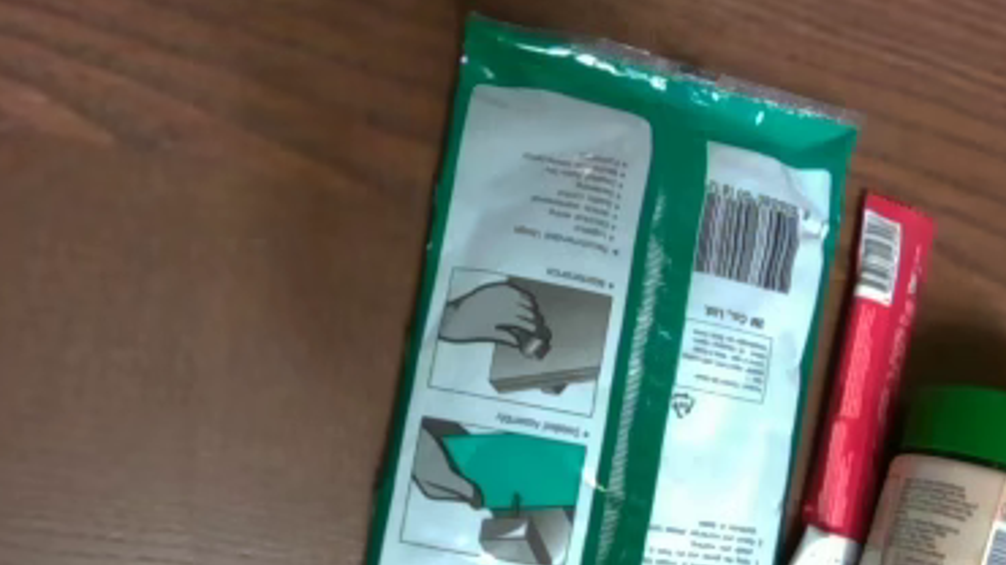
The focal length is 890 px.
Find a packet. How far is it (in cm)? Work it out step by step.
Location: (596, 490)
Edges: (389, 442), (784, 519)
Apparent size = sqrt((784 - 389)^2 + (519 - 442)^2) = 402 px
Real size: about 13.2 cm
Distance = focal length * real size / apparent size = 890 * 13.2 / 402 = 29.2 cm
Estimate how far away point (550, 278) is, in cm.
27.7
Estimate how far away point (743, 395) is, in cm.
29.2
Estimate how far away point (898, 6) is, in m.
0.331
